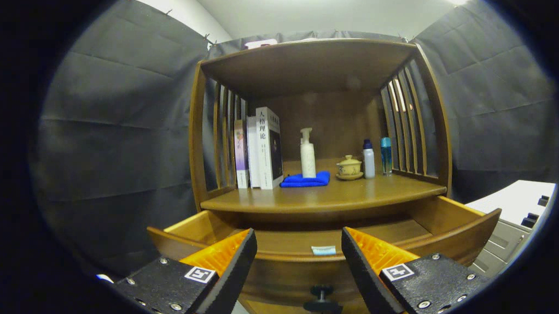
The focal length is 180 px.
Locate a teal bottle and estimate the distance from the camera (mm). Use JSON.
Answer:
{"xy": [386, 155], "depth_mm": 521}

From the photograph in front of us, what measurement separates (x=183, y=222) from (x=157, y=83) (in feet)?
3.230

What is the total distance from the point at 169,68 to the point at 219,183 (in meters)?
1.015

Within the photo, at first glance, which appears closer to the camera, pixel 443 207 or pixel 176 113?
pixel 443 207

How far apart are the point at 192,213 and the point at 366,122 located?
1071 millimetres

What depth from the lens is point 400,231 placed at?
0.309 metres

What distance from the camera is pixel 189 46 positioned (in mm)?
996

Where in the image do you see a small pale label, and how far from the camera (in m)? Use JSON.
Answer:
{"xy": [322, 250], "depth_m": 0.298}

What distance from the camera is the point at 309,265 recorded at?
0.506 ft

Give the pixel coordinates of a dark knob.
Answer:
[322, 297]

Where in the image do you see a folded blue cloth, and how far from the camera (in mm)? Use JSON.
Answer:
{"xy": [301, 182], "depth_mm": 514}

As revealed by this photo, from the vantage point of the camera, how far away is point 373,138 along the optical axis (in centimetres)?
61.3

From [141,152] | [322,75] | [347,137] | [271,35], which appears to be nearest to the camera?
[322,75]

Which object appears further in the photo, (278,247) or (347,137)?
(347,137)

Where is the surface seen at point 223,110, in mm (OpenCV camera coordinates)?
(-168, -158, 503)

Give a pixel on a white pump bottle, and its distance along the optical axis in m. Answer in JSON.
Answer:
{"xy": [307, 154], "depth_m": 0.556}

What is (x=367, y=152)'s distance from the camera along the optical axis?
509 millimetres

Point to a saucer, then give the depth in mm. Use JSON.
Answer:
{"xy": [350, 177], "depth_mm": 513}

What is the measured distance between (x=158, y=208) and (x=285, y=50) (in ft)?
3.185

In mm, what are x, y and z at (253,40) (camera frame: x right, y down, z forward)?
(-226, -1024, 1085)

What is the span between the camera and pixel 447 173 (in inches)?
9.64

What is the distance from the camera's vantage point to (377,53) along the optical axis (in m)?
0.322

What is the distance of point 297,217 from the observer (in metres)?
0.464
